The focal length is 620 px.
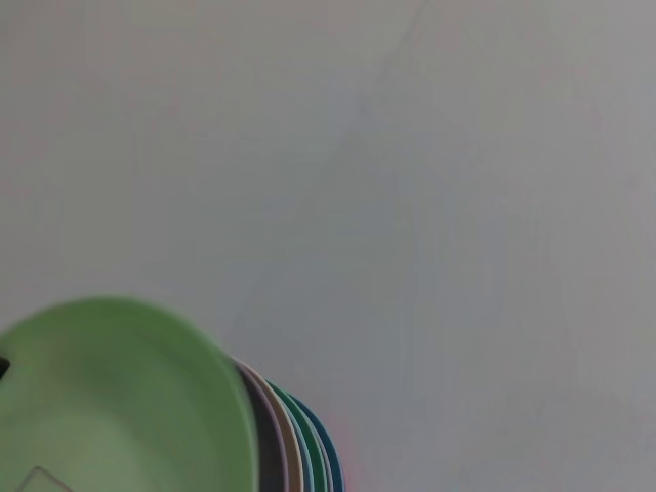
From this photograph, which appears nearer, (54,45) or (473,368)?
(473,368)

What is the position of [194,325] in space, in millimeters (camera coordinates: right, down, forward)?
(-142, 79, 626)

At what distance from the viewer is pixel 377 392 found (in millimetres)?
564

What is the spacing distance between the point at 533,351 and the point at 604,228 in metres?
0.14

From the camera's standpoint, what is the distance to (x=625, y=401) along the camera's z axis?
517mm

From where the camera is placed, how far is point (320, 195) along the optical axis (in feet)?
2.17

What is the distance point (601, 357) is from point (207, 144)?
461 mm

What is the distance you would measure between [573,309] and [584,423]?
99mm

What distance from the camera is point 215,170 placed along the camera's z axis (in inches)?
27.28

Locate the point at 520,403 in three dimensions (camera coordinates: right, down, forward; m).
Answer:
(0.158, 0.133, 0.534)

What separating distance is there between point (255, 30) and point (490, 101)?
29.4cm

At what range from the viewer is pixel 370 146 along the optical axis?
0.67 meters

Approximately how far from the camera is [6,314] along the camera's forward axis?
648 millimetres

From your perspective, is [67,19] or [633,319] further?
[67,19]

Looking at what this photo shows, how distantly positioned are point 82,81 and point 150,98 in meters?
0.09

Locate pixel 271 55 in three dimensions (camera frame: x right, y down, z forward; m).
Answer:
(-0.075, -0.226, 0.736)

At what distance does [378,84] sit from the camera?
27.58 inches

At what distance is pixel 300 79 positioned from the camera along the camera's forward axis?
2.365ft

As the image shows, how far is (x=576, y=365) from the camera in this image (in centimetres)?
53.6

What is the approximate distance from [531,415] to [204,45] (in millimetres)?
547
